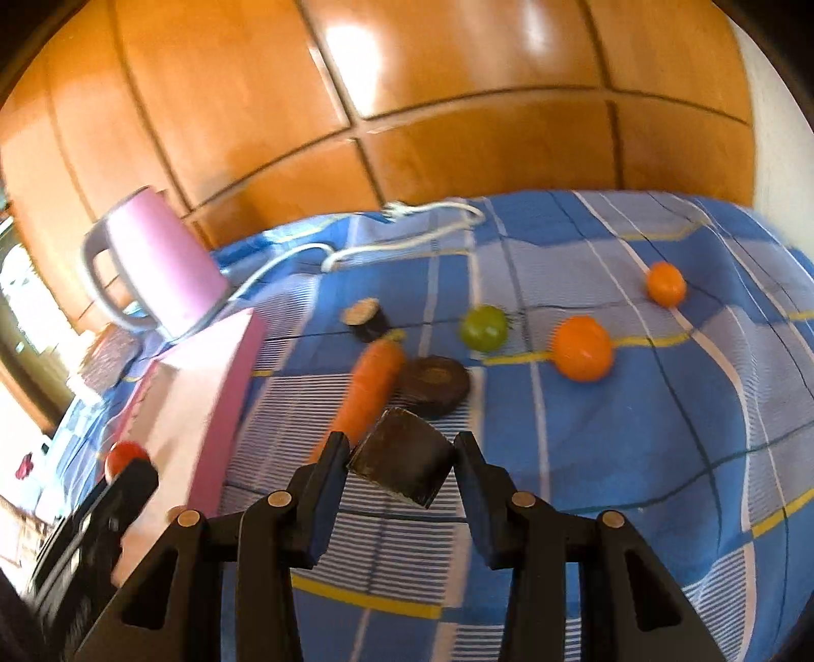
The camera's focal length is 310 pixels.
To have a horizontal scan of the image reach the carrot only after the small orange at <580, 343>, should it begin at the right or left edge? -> right
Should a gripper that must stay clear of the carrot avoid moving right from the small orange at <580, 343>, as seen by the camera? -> no
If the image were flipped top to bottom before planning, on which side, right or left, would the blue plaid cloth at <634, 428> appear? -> right
